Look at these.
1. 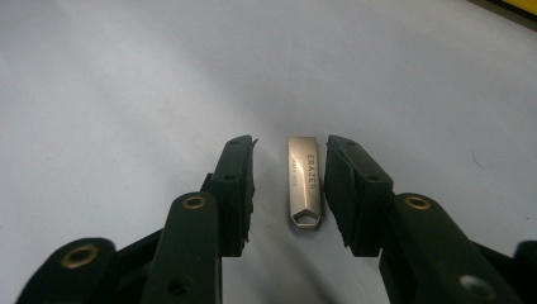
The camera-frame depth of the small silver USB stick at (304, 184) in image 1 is 0.10m.
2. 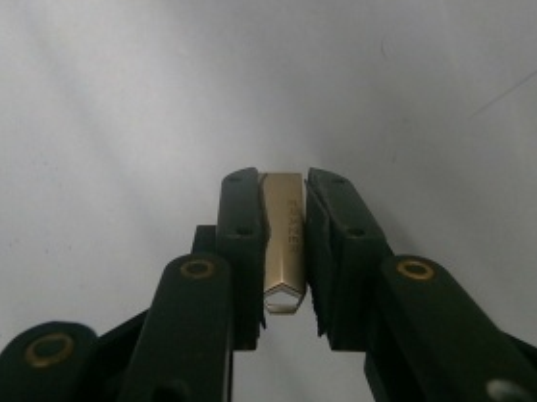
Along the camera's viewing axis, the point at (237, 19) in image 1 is 0.16m out.
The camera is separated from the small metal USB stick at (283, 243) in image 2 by 0.09m.
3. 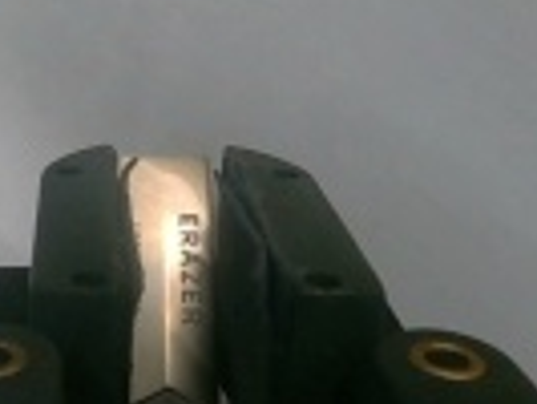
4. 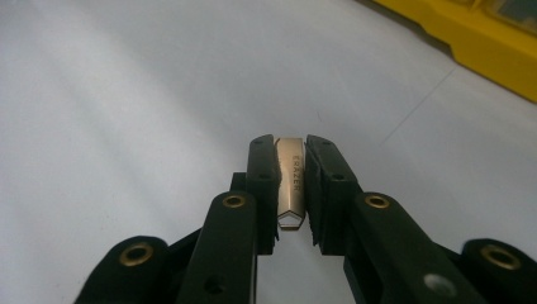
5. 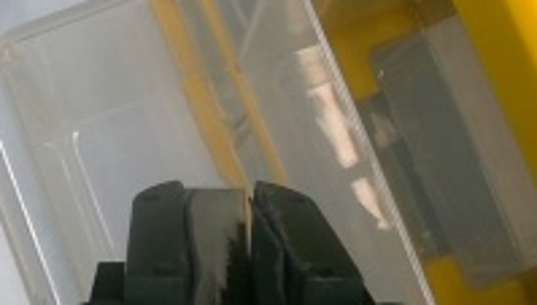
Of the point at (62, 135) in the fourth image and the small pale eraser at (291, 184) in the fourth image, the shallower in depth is the small pale eraser at (291, 184) in the fourth image.
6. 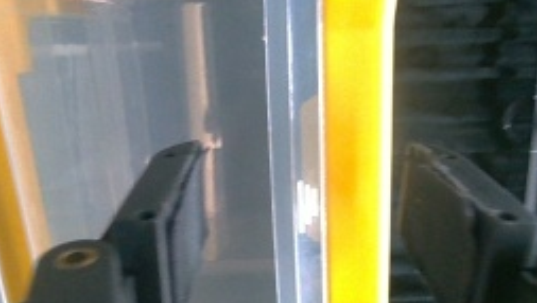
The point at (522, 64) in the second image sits 0.14m from the camera.
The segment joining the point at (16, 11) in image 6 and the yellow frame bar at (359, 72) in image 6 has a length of 0.09m.
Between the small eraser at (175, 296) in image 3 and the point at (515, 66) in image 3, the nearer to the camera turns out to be the small eraser at (175, 296) in image 3.
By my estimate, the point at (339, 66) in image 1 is 0.14m from the camera.
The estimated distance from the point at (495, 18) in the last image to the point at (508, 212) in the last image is 2.20m.
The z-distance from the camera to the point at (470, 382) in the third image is 0.07m.
